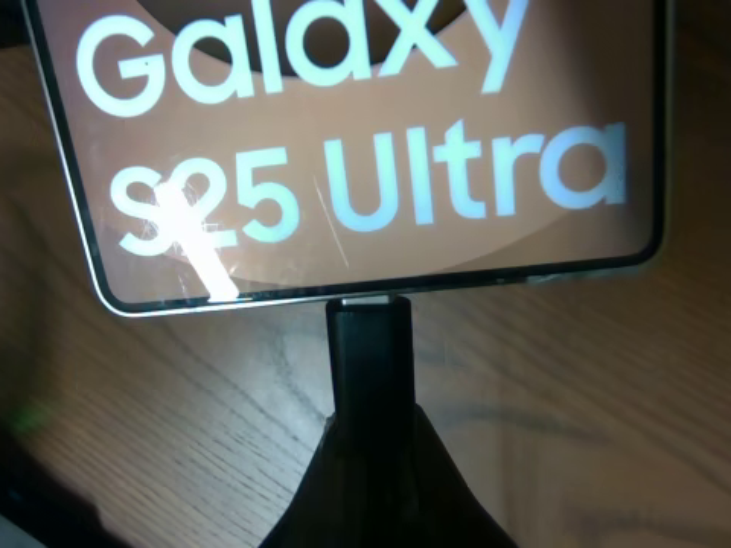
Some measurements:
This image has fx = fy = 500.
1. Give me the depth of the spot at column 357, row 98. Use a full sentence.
Measured from the camera, the spot at column 357, row 98 is 6.3 cm away.
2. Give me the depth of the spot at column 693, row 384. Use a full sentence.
Measured from the camera, the spot at column 693, row 384 is 23.9 cm away.
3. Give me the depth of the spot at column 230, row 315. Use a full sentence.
Measured from the camera, the spot at column 230, row 315 is 27.9 cm away.
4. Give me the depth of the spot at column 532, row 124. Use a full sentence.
Measured from the camera, the spot at column 532, row 124 is 6.1 cm away.
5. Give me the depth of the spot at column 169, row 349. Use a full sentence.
Measured from the camera, the spot at column 169, row 349 is 28.7 cm away.
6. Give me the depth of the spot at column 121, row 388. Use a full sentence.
Measured from the camera, the spot at column 121, row 388 is 29.4 cm away.
